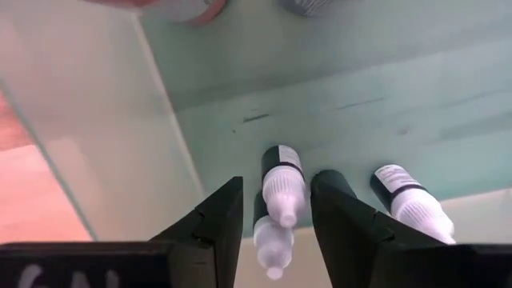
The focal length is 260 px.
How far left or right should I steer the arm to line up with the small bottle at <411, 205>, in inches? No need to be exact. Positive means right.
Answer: +2
